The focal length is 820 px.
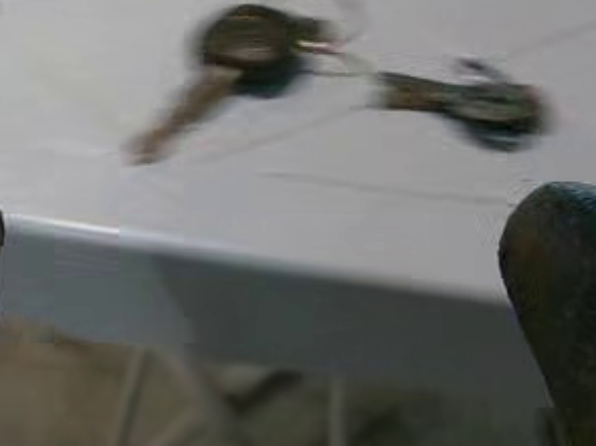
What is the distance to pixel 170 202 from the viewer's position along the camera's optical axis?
20.8 cm

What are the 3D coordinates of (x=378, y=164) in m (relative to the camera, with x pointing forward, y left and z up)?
(0.230, -0.022, 0.016)

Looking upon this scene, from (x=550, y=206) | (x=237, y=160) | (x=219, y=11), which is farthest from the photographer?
(x=219, y=11)

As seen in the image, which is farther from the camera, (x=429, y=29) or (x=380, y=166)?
(x=429, y=29)

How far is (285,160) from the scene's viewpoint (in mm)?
227

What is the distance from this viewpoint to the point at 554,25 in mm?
301

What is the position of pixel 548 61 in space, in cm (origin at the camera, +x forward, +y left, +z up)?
(28.1, -8.2, 5.4)

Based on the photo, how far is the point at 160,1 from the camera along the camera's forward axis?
11.14 inches

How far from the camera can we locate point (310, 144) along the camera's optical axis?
0.766 ft

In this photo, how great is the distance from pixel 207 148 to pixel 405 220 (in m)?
0.057

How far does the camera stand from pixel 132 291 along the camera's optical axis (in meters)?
0.205

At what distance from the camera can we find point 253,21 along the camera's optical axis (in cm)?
26.2

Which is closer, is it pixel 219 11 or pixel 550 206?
pixel 550 206

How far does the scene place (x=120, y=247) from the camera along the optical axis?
19.8cm

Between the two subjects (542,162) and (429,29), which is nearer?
(542,162)

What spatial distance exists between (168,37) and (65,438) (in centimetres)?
79.1

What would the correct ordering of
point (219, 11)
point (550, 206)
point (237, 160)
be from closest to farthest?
point (550, 206), point (237, 160), point (219, 11)

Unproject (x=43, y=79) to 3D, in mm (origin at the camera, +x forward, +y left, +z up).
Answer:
(241, 78, 44)

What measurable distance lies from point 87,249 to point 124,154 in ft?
0.109

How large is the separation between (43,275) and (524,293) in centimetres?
13.6

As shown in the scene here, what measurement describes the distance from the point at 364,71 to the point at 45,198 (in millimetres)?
112

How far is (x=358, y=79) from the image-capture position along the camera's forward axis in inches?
10.21

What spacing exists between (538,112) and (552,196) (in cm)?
16.0
